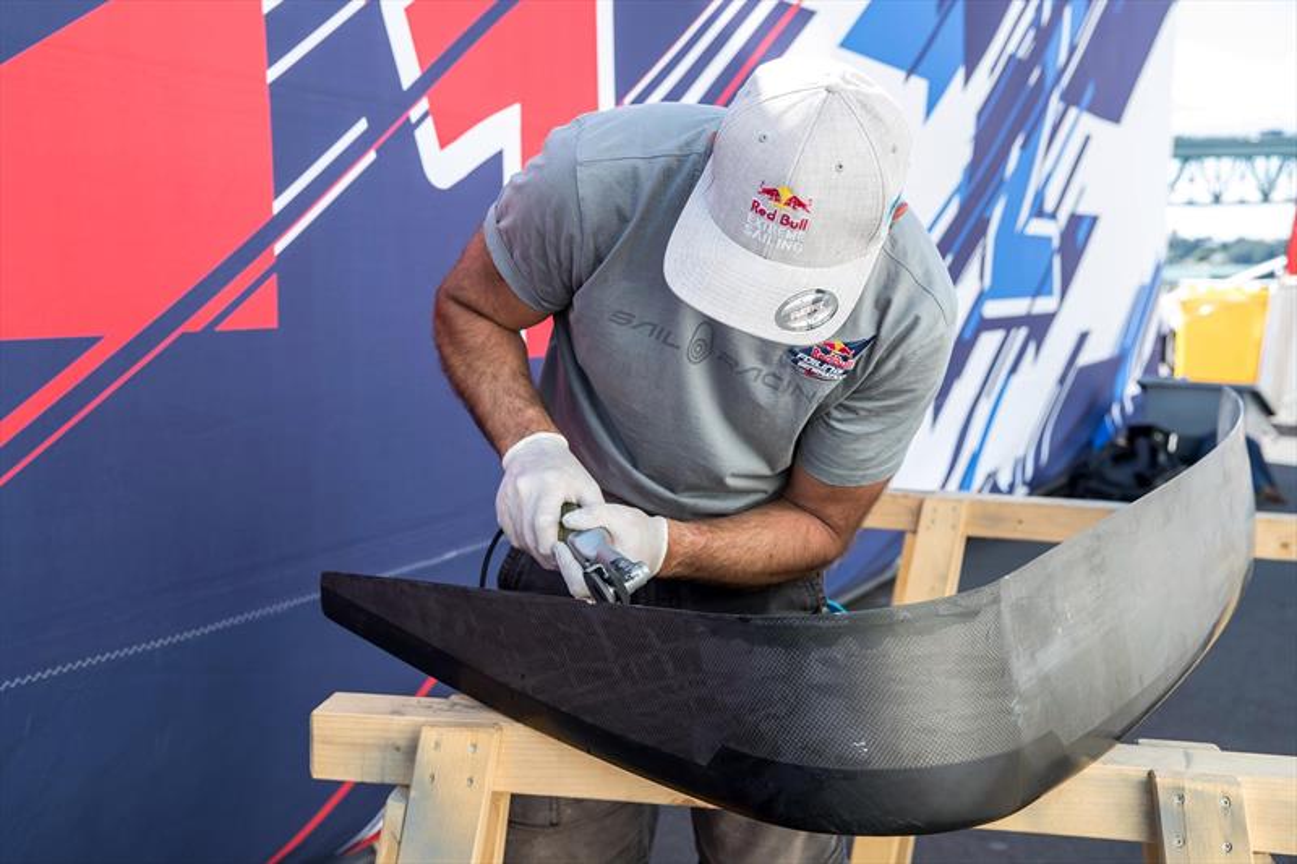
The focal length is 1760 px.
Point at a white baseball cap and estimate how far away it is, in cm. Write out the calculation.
Pixel: (790, 201)
Edges: (738, 328), (851, 68)
Apparent size = sqrt((851 - 738)^2 + (328 - 68)^2) = 283 px
Physical size: about 29.9 cm
Distance = focal length * physical size / apparent size = 1760 * 29.9 / 283 = 186.0 cm
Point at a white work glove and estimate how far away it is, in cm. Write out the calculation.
Pixel: (540, 493)
Edges: (527, 553), (553, 433)
Apparent size = sqrt((553 - 527)^2 + (553 - 433)^2) = 123 px
Physical size: about 13.9 cm
Distance = focal length * physical size / apparent size = 1760 * 13.9 / 123 = 198.9 cm
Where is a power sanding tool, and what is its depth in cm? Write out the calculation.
Pixel: (603, 564)
Edges: (563, 506), (631, 594)
Apparent size = sqrt((631 - 563)^2 + (594 - 506)^2) = 111 px
Physical size: about 11.6 cm
Distance = focal length * physical size / apparent size = 1760 * 11.6 / 111 = 183.9 cm
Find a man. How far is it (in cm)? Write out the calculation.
Pixel: (701, 372)
Edges: (603, 858), (766, 67)
Apparent size = sqrt((766 - 603)^2 + (858 - 67)^2) = 808 px
Physical size: about 94.4 cm
Distance = focal length * physical size / apparent size = 1760 * 94.4 / 808 = 205.6 cm
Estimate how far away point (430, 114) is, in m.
2.63
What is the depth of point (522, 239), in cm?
206.4
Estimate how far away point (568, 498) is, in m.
1.97
